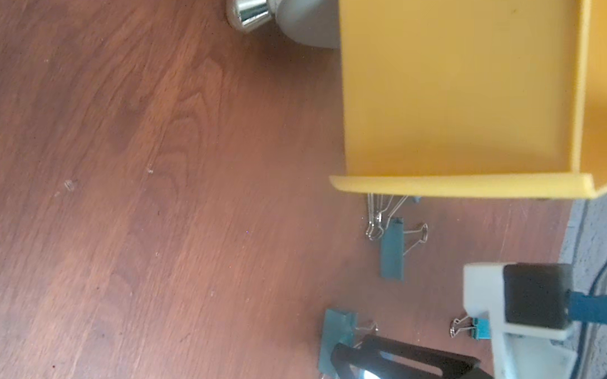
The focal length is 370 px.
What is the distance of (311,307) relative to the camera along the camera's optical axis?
0.309m

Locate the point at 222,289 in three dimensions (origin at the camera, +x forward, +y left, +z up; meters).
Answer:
(0.244, 0.055, -0.063)

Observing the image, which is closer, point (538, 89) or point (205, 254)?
point (538, 89)

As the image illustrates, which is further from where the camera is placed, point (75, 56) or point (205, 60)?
point (205, 60)

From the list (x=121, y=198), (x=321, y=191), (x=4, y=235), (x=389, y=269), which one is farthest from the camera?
(x=389, y=269)

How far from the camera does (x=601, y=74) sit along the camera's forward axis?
0.940ft

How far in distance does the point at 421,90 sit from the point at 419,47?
0.043 ft

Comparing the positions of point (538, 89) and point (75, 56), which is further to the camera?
point (75, 56)

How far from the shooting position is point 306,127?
0.292 m

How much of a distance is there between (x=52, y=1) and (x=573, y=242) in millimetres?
885

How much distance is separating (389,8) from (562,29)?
0.167 feet

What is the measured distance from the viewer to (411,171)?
145 mm

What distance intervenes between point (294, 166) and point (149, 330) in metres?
0.149

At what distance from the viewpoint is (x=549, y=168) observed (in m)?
0.118

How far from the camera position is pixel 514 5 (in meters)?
0.121

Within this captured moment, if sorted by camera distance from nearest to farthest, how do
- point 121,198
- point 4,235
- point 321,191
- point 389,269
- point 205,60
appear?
point 4,235, point 121,198, point 205,60, point 321,191, point 389,269

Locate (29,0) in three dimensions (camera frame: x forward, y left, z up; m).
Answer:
(0.153, 0.125, 0.082)

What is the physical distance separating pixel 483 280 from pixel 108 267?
0.225 metres

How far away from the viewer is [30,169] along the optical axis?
0.156m

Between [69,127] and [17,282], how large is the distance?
7.6 cm

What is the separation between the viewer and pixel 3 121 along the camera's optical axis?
5.78 inches

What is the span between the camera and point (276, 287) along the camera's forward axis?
0.921 ft

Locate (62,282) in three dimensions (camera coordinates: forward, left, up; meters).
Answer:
(0.168, 0.123, -0.045)
